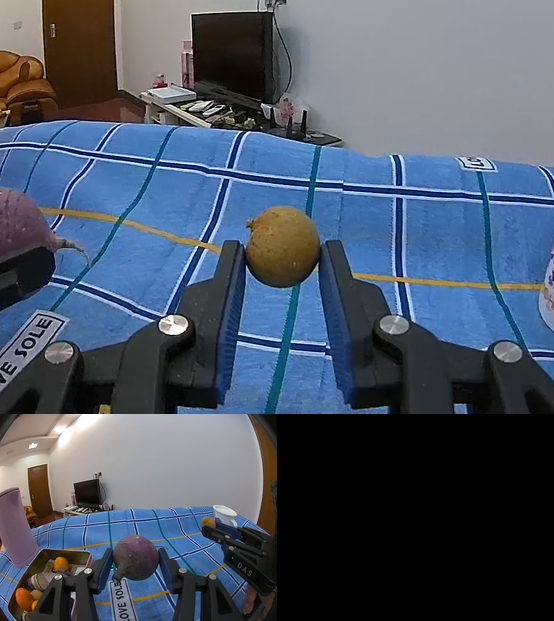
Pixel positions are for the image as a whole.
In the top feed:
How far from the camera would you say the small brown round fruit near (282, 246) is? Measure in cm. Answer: 11.3 centimeters
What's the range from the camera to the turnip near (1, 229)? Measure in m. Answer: 0.121 meters
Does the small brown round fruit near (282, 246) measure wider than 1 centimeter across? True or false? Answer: true
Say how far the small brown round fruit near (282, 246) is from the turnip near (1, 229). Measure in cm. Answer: 11.3 centimeters
